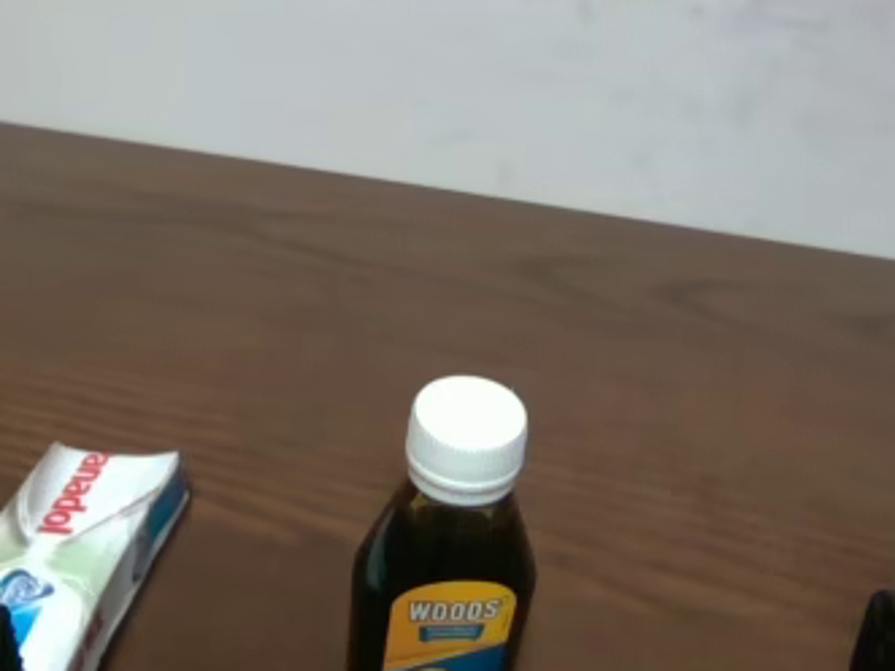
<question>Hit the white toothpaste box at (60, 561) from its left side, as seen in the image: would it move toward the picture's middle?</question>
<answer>Yes.</answer>
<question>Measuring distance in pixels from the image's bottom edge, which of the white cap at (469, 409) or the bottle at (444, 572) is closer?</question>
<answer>The bottle.</answer>
